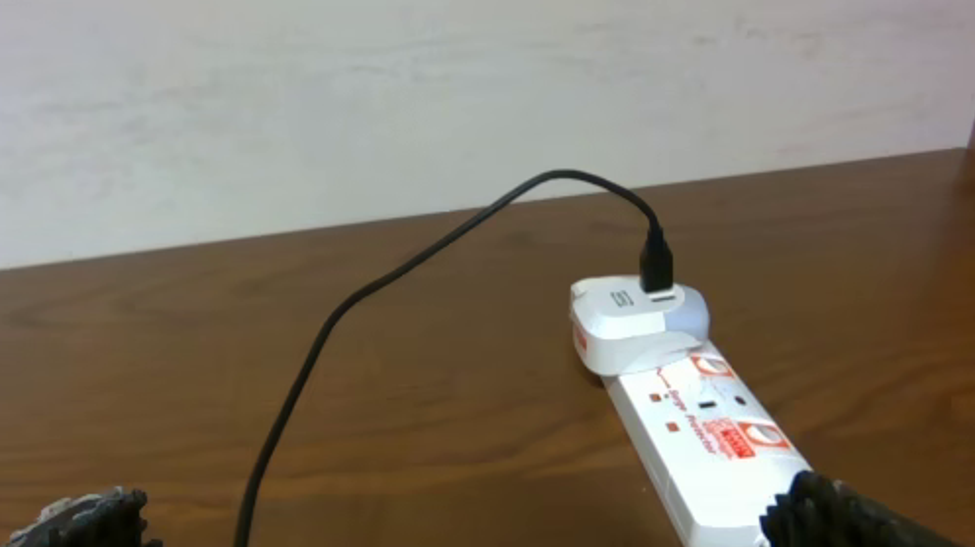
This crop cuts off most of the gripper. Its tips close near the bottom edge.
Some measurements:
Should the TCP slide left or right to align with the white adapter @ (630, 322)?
right
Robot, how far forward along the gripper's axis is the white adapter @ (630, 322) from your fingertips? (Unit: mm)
roughly 242 millimetres
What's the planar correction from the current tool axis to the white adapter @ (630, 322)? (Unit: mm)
right 100 millimetres / down 79 millimetres
